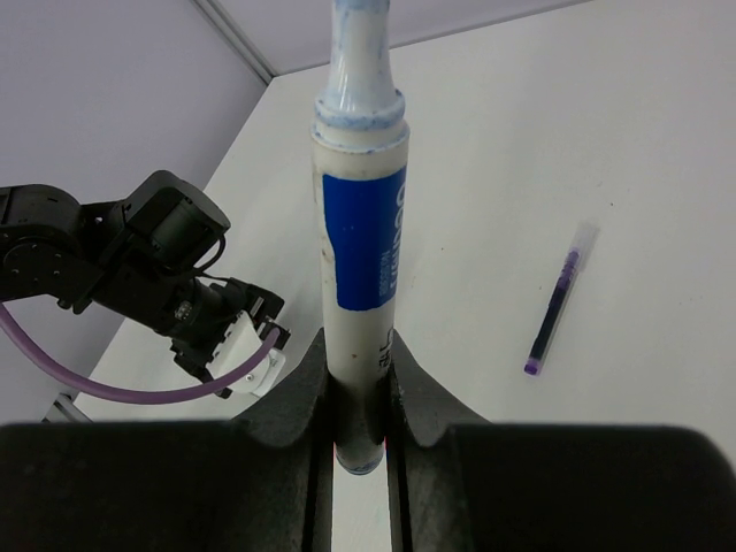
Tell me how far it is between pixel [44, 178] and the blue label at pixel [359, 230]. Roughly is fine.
81 cm

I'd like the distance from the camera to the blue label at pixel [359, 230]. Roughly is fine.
7 cm

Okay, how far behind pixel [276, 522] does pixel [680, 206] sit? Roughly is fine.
31 cm

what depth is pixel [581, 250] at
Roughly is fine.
38 cm

